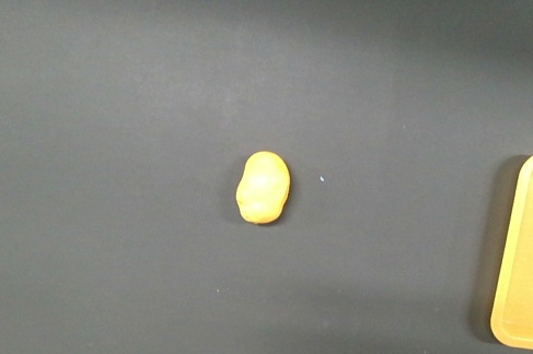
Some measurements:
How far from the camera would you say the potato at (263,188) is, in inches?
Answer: 21
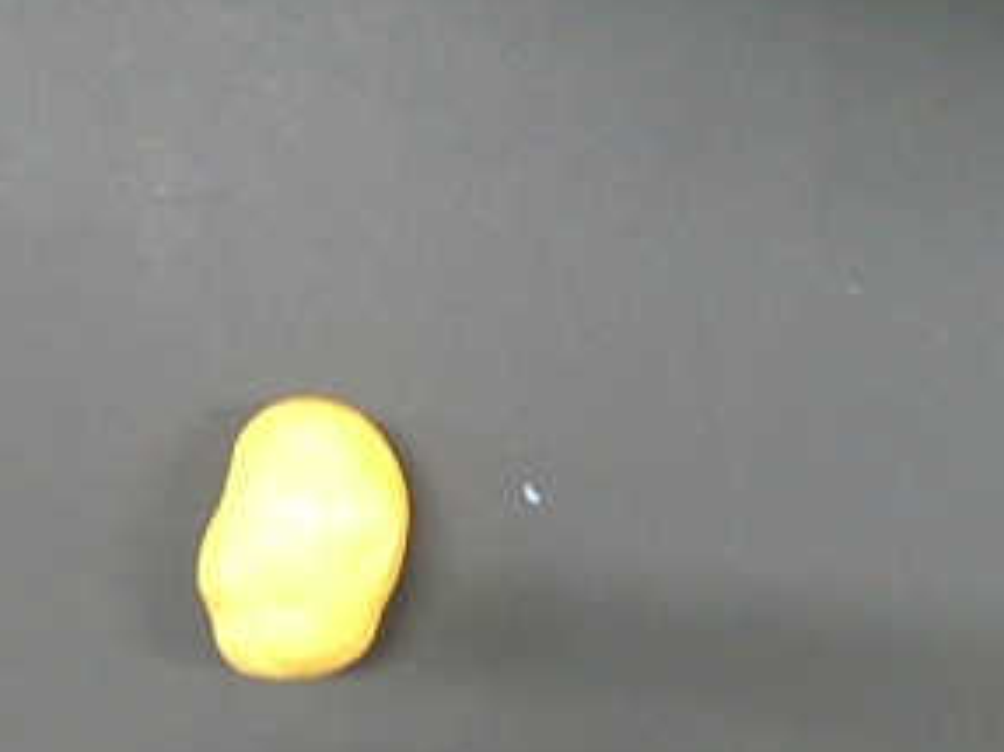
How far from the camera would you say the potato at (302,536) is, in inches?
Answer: 17
